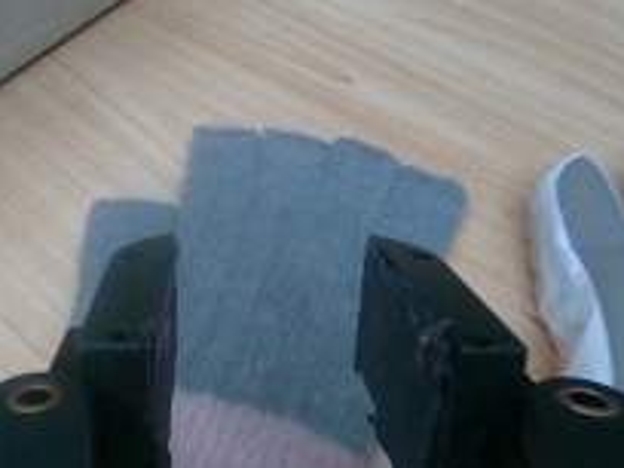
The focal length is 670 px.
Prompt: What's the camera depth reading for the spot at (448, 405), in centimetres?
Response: 7.6 cm

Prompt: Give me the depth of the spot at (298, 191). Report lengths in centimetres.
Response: 21.7 cm

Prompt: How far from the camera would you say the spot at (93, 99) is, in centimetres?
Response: 24.9 cm

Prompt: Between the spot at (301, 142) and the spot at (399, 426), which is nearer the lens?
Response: the spot at (399, 426)

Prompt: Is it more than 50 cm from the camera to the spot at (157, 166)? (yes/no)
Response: no

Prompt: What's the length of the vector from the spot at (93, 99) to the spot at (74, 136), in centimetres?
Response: 2.0 cm

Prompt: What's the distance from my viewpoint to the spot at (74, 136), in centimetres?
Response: 23.7 cm

